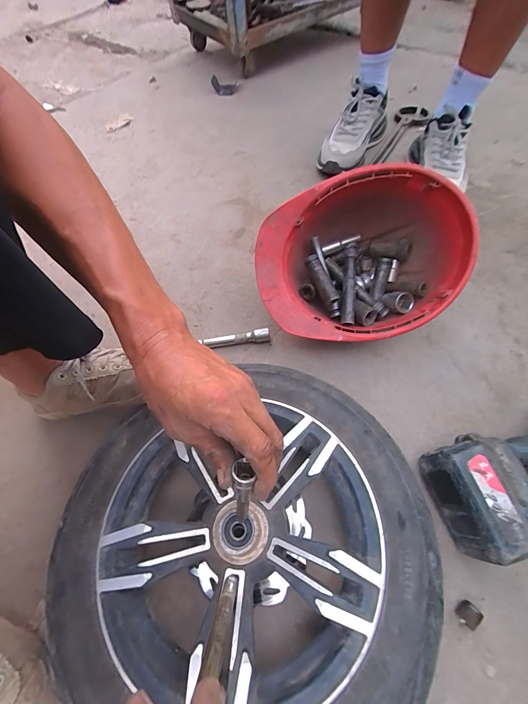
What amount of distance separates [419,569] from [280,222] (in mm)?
414

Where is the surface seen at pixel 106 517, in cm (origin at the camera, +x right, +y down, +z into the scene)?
(-16.2, 17.1, 31.4)

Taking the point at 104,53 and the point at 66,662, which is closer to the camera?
the point at 66,662

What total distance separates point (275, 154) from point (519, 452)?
2.621ft

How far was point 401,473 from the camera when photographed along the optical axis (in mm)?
313

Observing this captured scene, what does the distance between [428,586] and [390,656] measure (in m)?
0.061

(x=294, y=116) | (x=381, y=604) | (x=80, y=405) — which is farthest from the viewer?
(x=294, y=116)

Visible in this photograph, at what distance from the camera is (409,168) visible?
14.87 inches

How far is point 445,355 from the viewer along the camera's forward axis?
0.473m

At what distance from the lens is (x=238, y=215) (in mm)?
640

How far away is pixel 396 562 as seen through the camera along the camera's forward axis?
277mm

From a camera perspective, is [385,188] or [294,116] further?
[294,116]

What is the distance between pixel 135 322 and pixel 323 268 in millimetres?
313

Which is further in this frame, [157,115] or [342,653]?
[157,115]

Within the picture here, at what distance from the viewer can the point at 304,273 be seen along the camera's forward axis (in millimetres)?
482

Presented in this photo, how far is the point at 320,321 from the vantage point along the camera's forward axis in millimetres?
445

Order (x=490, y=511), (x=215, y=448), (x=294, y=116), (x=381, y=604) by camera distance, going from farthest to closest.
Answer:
(x=294, y=116) > (x=490, y=511) > (x=381, y=604) > (x=215, y=448)

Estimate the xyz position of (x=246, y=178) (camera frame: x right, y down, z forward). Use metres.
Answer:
(-0.043, -0.414, 0.725)

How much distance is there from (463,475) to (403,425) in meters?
0.110

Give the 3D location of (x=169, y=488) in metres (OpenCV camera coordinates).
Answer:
(-0.125, 0.180, 0.402)

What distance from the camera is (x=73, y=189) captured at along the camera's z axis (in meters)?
0.247

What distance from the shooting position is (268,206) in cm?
66.2

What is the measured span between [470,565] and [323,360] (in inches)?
11.77
